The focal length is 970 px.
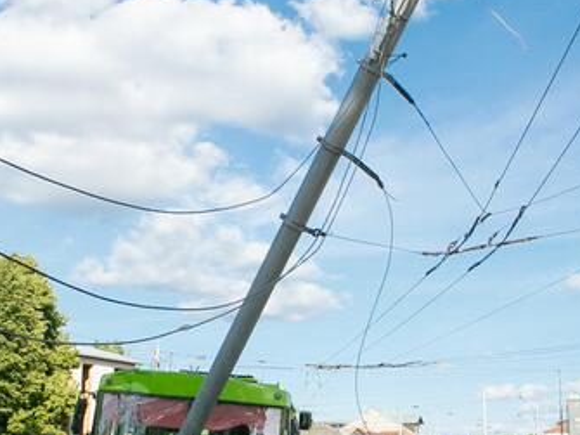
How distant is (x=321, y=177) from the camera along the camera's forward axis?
982 cm

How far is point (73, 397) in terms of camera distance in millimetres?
47746

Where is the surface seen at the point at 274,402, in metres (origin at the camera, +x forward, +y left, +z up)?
(11.93, 0.20, -2.29)

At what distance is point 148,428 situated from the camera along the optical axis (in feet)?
37.9

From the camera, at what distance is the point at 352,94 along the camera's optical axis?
31.2 feet

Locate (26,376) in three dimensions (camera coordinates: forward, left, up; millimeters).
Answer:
(44670, 12258, -7416)

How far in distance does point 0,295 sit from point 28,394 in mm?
4943

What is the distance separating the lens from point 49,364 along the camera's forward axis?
155ft

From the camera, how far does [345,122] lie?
960 cm

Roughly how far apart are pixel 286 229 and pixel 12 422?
37071 mm

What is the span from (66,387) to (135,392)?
38206 millimetres

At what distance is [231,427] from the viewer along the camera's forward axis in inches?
458

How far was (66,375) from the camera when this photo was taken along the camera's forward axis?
161 feet

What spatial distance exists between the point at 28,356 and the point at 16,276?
13.9ft

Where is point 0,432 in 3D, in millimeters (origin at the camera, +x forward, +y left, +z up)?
(44304, 13373, -9925)

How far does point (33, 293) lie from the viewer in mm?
47827
